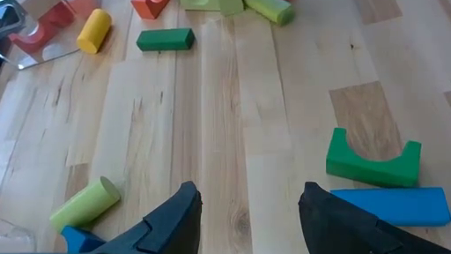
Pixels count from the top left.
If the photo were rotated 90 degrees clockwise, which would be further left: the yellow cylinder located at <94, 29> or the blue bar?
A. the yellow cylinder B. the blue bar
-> B.
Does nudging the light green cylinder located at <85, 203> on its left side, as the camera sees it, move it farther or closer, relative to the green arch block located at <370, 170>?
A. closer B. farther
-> A.
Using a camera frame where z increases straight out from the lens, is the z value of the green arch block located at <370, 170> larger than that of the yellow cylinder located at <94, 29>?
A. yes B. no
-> B.
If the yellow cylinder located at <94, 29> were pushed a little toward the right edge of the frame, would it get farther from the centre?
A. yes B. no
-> B.
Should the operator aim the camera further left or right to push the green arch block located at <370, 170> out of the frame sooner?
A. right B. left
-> B.
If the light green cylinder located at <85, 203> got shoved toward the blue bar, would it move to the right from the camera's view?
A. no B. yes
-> B.
